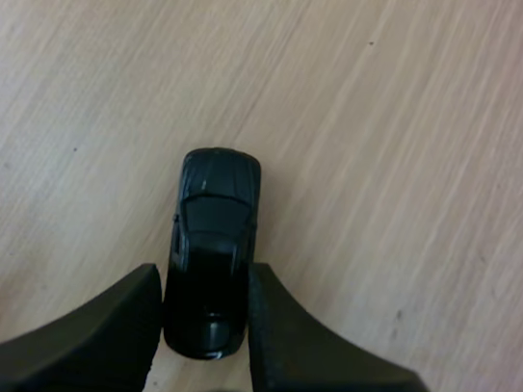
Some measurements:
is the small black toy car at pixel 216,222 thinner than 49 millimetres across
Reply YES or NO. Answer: YES.
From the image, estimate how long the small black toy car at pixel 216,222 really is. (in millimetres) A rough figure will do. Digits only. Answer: 64
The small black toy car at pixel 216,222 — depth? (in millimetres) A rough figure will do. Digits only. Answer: 111
